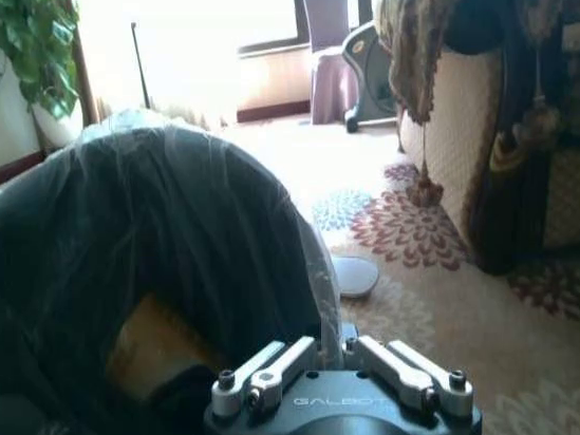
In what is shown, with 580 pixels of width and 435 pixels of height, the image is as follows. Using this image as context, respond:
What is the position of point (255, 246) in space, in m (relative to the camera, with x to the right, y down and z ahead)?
(-0.022, 0.014, 0.219)

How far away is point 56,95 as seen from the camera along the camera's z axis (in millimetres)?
2783

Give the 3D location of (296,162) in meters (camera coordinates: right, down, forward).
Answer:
(0.041, -0.250, 2.090)

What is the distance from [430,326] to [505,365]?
0.17 meters

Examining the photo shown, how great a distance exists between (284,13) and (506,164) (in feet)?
9.40

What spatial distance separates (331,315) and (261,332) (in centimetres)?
5.1

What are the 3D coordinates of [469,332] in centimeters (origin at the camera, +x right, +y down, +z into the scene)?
(42.7, 20.5, 78.9)

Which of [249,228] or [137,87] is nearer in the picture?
[249,228]

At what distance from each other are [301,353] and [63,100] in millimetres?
3274

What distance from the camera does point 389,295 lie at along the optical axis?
95.1 cm

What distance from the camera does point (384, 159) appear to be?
1.85 m

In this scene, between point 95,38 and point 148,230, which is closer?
point 148,230

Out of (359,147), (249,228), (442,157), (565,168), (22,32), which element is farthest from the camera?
(22,32)

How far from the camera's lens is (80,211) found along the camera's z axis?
0.21 m

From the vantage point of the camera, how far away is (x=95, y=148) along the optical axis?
0.699 feet

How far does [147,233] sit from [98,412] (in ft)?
0.27

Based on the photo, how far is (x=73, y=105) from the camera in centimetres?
287.5

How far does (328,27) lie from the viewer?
9.951 ft

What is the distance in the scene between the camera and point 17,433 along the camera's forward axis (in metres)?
0.20

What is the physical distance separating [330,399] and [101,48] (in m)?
3.93

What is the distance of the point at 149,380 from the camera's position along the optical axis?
0.685 feet

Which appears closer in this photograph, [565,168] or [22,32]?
[565,168]

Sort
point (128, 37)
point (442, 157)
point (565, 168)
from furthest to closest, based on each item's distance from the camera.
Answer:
point (128, 37), point (442, 157), point (565, 168)
